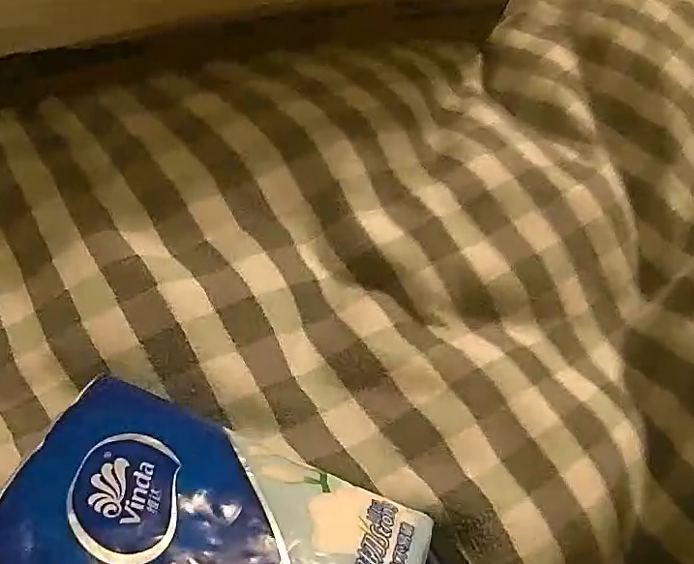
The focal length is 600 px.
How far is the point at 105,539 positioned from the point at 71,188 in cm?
9.8

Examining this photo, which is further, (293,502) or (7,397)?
(7,397)

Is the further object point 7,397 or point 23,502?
point 7,397

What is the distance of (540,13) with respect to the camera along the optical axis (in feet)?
0.670

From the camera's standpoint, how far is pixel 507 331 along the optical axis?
5.76 inches

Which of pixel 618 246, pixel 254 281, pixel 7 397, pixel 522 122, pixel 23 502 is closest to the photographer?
pixel 23 502

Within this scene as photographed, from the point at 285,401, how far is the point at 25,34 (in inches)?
4.73

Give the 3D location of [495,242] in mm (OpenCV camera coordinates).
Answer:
(39, -11, 152)

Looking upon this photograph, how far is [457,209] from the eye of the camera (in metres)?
0.154

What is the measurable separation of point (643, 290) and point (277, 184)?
0.107m

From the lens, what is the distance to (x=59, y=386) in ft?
0.386

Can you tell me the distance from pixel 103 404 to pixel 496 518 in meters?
0.084

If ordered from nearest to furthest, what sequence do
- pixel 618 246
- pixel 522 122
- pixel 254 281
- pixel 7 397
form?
1. pixel 7 397
2. pixel 254 281
3. pixel 618 246
4. pixel 522 122

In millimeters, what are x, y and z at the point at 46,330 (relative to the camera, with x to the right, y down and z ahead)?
(-68, 10, 123)

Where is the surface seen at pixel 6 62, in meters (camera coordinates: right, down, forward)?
(-0.093, -0.068, 0.144)

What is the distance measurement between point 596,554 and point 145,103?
16.8 cm

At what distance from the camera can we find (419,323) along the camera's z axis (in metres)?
0.142

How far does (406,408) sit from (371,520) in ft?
0.118

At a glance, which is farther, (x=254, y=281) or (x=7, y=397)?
(x=254, y=281)

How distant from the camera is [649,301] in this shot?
155 mm

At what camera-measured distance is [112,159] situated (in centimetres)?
15.0

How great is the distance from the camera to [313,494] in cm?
9.6

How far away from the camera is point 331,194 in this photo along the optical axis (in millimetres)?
152
